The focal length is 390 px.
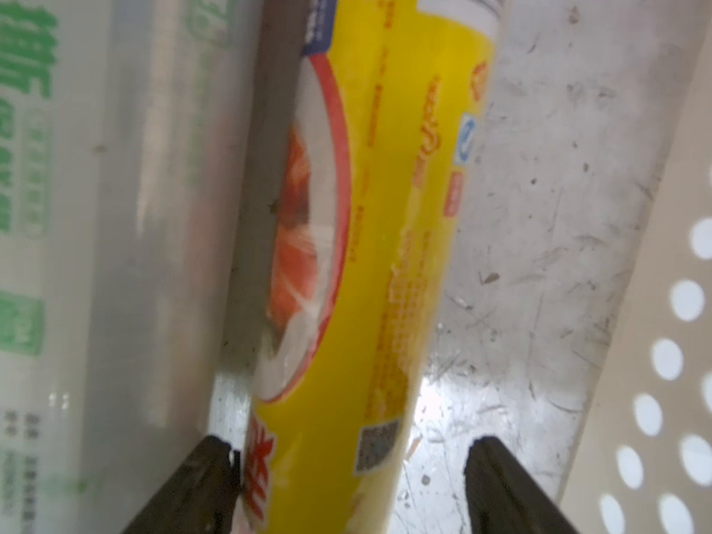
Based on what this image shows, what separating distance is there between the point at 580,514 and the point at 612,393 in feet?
0.13

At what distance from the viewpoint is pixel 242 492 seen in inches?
3.51

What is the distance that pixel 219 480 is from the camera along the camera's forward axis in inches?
3.45

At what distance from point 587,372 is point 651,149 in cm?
6.5

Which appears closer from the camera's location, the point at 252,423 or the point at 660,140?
the point at 252,423

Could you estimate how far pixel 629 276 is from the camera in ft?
0.39

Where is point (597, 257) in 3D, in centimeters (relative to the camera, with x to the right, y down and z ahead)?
(7.1, -0.3, 11.6)

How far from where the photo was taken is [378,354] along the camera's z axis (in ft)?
0.23

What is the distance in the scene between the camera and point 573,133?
106mm

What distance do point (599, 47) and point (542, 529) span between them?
0.11 m

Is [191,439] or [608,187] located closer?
[191,439]

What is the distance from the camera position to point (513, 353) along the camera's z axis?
12.3cm

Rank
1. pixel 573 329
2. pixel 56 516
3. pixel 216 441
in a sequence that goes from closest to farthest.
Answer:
pixel 56 516
pixel 216 441
pixel 573 329

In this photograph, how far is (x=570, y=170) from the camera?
0.11 meters

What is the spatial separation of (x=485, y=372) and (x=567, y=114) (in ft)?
0.24

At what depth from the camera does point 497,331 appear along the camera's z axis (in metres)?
0.12

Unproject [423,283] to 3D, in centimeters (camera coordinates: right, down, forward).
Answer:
(1.2, 0.3, 7.2)

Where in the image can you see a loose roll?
(370, 218)
